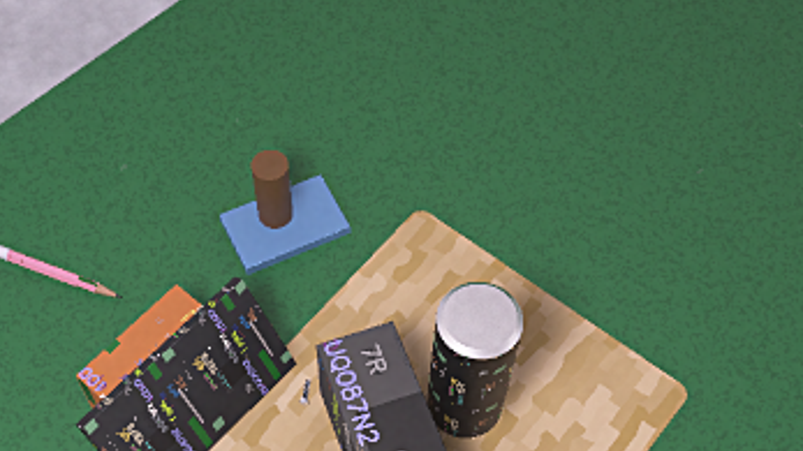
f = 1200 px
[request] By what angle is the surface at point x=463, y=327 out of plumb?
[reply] About 89 deg
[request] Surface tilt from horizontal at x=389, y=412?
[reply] About 0 deg
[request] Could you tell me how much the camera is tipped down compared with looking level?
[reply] About 58 deg
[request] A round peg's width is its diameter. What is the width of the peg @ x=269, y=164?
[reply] About 1.0 inches
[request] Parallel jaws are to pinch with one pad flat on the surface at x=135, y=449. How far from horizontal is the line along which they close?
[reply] About 34 deg
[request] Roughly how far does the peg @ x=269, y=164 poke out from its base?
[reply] About 2.5 inches
